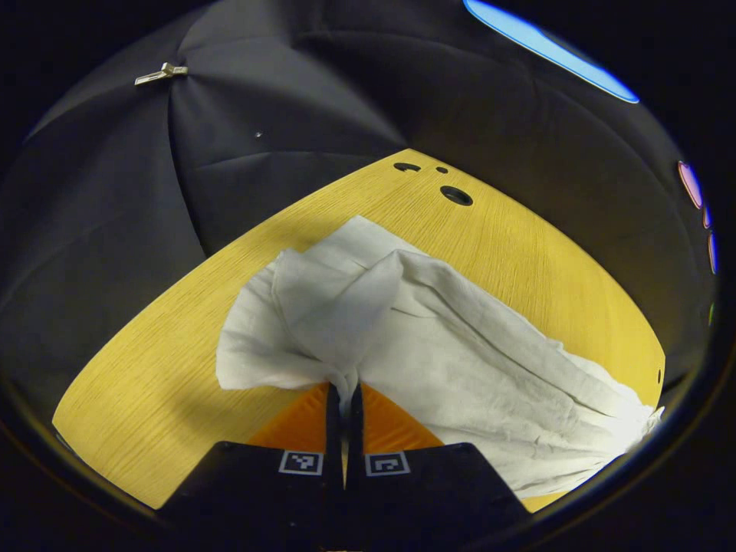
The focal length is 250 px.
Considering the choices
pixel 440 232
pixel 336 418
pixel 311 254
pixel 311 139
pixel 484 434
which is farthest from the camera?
pixel 311 139

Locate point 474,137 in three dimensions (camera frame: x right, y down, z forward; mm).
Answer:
(190, -271, 333)

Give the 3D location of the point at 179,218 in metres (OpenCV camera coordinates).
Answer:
(-0.410, -0.147, 0.408)

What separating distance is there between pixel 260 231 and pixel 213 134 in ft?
1.16

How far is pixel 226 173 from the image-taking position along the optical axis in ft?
1.33

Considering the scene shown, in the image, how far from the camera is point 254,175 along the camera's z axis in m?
0.44

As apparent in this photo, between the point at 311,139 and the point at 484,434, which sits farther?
the point at 311,139

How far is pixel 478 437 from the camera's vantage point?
11.4cm

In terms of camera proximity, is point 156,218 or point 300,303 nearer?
point 300,303

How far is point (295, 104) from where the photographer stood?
13.29 inches

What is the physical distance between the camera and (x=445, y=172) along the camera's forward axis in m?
0.40

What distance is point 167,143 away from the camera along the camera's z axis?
28.4 centimetres

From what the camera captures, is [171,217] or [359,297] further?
[171,217]

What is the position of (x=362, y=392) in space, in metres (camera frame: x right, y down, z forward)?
(-0.002, 0.073, 0.123)

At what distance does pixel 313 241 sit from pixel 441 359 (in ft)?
0.50

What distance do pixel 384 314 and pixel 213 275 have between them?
13.5 cm

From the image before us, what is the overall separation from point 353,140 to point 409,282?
389 millimetres

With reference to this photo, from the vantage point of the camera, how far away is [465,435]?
0.12 metres

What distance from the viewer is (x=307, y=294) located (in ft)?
0.55

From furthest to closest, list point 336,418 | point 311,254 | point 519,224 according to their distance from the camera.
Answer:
1. point 519,224
2. point 311,254
3. point 336,418

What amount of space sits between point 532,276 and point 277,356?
289 millimetres

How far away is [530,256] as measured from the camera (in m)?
0.28

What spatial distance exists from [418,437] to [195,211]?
58.8 cm
